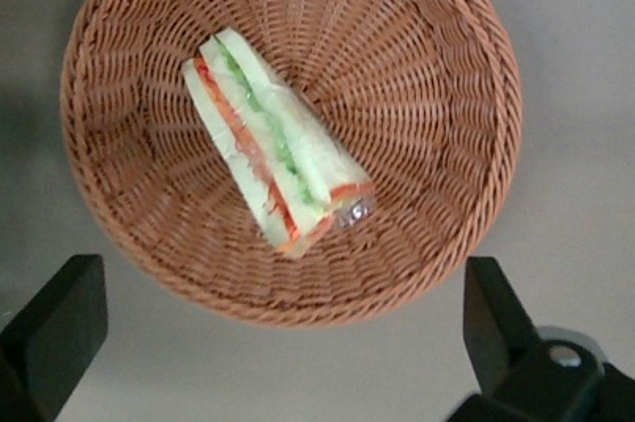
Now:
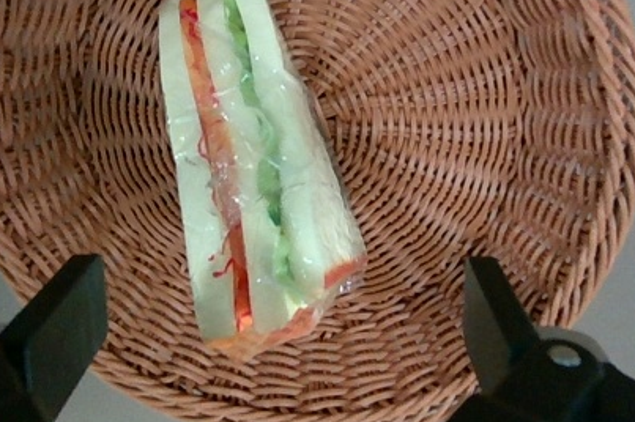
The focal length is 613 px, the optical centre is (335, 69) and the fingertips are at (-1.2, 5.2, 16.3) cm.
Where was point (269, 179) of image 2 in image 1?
[282, 150]
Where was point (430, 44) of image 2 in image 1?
[362, 32]
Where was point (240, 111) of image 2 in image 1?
[252, 117]
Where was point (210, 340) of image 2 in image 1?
[279, 249]
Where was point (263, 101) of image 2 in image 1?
[264, 106]
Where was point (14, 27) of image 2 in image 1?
[97, 114]
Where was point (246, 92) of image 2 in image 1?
[252, 104]
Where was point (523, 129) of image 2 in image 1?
[445, 65]
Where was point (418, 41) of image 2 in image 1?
[353, 33]
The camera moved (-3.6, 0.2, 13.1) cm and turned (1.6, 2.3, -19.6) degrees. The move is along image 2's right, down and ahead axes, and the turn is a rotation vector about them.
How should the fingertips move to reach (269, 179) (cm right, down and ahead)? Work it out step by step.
In image 1: (282, 150)
Lens distortion: small
With the camera's turn undone = (282, 150) rotated by (-1.6, -2.3, 19.6) degrees = (230, 141)
Parallax in x = 230 - 269 = -39 px
Pixels from centre = 230 - 335 = -105 px
Depth = (focal length × move right - pixels from centre × move ahead) / parallax = (613 × (-3.6) - (-105) × 13.1) / (-39) = (-2206.8 - (-1375.5)) / (-39) = -831.3 / (-39) = 21.3 cm
Right of the camera = (x - centre x) × depth / focal length = (269 - 335) × 21.3 / 613 = -2.3 cm
Down from the camera = (y - centre y) × depth / focal length = (179 - 69) × 21.3 / 613 = 3.8 cm
Offset = (right, down, depth) - fingertips = (-2.3, 3.8, 21.3) - (-1.2, 5.2, 16.3) = (-1.1, -1.4, 5.0) cm
Would closing now pinch that exact spot? no
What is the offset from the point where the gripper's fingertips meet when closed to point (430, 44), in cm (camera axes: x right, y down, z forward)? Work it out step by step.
In image 1: (362, 32)
Lens distortion: small
With the camera's turn undone = (362, 32) rotated by (-1.6, -2.3, 19.6) degrees = (346, 56)
Parallax in x = 346 - 430 = -84 px
Pixels from centre = 346 - 335 = 11 px
Depth = (focal length × move right - pixels from centre × move ahead) / parallax = (613 × (-3.6) - 11 × 13.1) / (-84) = (-2206.8 - 144.1) / (-84) = -2350.9 / (-84) = 28.0 cm
Right of the camera = (x - centre x) × depth / focal length = (430 - 335) × 28.0 / 613 = 4.3 cm
Down from the camera = (y - centre y) × depth / focal length = (44 - 69) × 28.0 / 613 = -1.1 cm
Offset = (right, down, depth) - fingertips = (4.3, -1.1, 28.0) - (-1.2, 5.2, 16.3) = (5.5, -6.3, 11.7) cm
Would closing now pinch that exact spot? no
